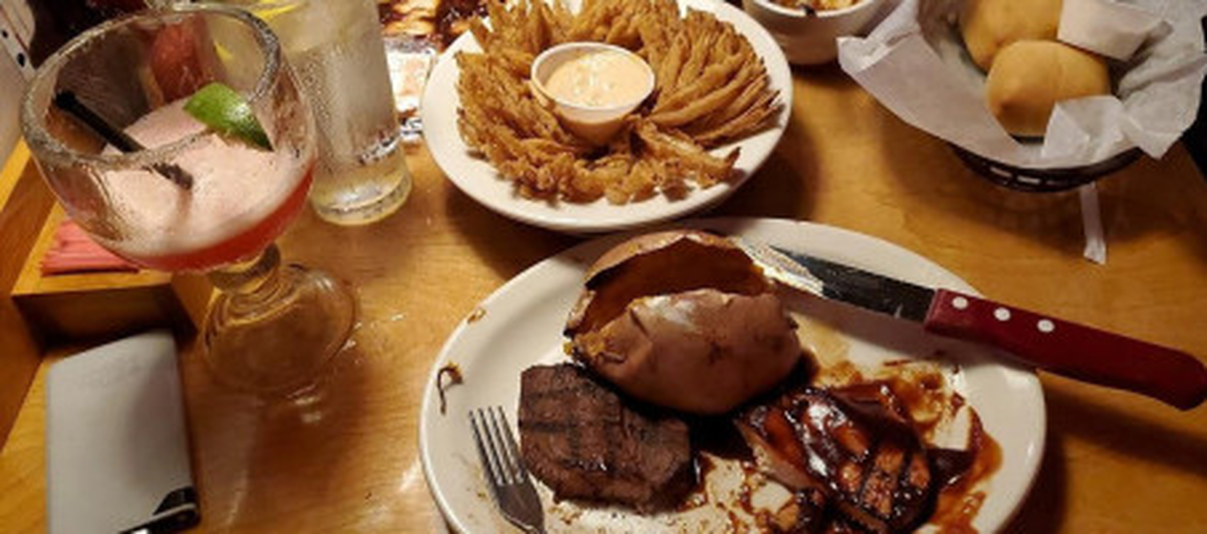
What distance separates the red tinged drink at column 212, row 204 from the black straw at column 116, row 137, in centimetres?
5.8cm.
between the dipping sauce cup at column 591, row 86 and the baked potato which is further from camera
The dipping sauce cup.
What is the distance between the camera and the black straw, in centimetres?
75.7cm.
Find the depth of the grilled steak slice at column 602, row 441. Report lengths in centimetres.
76.7cm.
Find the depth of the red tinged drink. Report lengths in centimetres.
76.3cm.
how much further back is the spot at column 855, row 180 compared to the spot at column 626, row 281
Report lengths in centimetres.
13.0cm.
